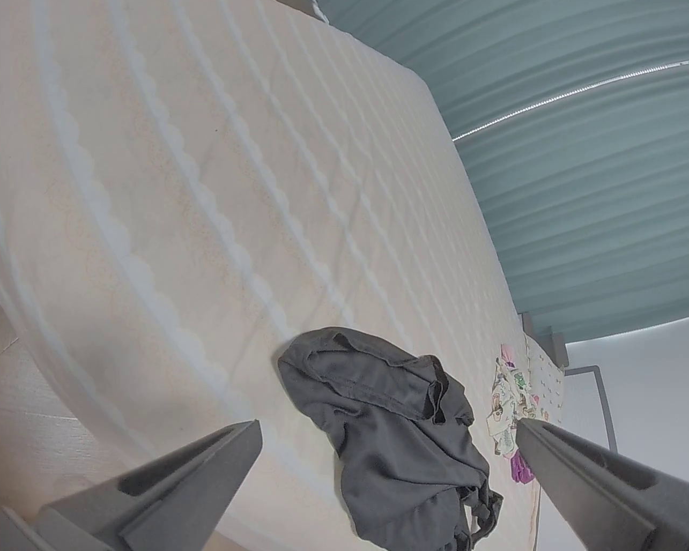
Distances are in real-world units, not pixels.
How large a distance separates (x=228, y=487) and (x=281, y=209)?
24.5 centimetres

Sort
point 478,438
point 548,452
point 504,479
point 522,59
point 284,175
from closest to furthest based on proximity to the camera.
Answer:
1. point 548,452
2. point 284,175
3. point 478,438
4. point 504,479
5. point 522,59

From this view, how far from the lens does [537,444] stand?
0.065m

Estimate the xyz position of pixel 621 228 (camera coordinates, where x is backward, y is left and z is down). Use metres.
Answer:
(-1.172, -1.655, -0.318)

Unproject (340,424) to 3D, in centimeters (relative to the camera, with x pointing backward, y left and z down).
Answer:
(-24.6, 0.7, 14.2)

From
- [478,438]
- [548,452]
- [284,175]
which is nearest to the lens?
[548,452]

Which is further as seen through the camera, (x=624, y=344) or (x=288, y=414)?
(x=624, y=344)

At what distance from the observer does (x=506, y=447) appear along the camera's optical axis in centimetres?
59.6

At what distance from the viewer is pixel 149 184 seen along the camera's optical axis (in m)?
0.180

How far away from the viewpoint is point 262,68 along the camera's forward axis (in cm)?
30.1

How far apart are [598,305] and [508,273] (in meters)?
0.735

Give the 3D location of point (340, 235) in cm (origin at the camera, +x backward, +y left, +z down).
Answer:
(-33.9, 0.6, -4.9)

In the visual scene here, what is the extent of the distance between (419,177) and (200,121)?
1.664 feet

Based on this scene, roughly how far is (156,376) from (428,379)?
35.8 cm

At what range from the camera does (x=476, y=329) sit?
69.1cm

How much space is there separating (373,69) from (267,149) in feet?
1.758

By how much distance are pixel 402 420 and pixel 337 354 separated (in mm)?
137

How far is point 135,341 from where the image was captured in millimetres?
154

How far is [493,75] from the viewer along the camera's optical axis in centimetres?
120.7

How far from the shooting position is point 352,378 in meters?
0.266

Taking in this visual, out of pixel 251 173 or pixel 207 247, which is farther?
pixel 251 173

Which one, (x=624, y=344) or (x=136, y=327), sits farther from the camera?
(x=624, y=344)

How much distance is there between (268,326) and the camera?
23.0 centimetres
